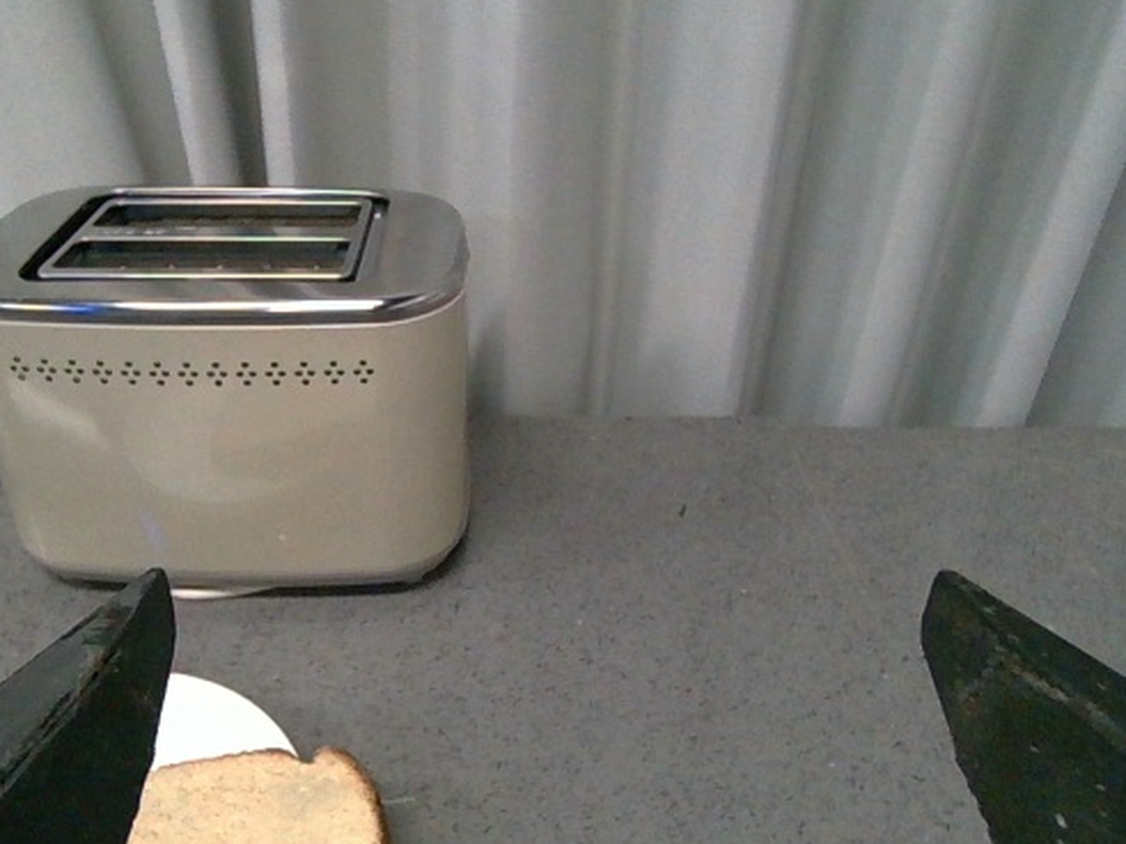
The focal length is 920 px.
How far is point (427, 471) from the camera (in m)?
0.462
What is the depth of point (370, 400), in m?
0.426
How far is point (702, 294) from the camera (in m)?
0.620
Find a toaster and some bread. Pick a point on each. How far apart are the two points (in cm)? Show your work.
Toaster: at (216, 372), depth ≈ 41.6 cm
Bread: at (267, 838), depth ≈ 34.7 cm
Gap across the image ≈ 18.3 cm
Depth gap = 41.6 - 34.7 = 6.9 cm
Straight-line distance = sqrt(gap across the image^2 + depth gap^2) = sqrt(18.3^2 + 6.9^2) = 19.6 cm
